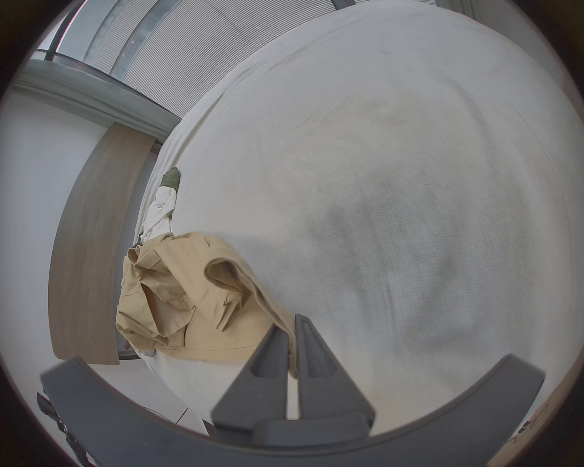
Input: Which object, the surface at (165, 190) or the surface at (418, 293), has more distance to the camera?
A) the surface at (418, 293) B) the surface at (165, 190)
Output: B
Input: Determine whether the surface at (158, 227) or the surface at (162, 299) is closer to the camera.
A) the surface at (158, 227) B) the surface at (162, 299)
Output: B
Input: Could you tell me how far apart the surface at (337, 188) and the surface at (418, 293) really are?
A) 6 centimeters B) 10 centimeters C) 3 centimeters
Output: B
